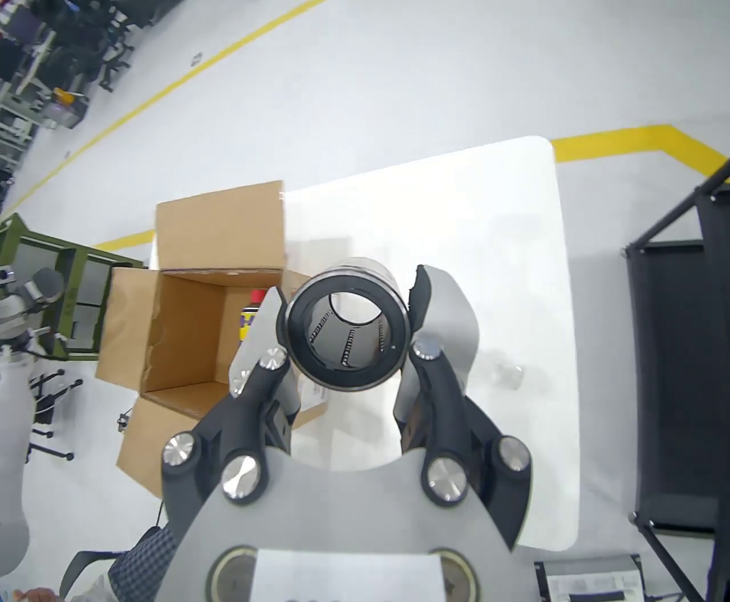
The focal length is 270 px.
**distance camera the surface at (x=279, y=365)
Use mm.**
about 89 mm

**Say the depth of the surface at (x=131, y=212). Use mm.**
about 2128 mm

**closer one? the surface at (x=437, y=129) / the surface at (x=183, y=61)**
the surface at (x=437, y=129)

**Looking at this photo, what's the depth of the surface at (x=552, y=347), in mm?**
about 362 mm

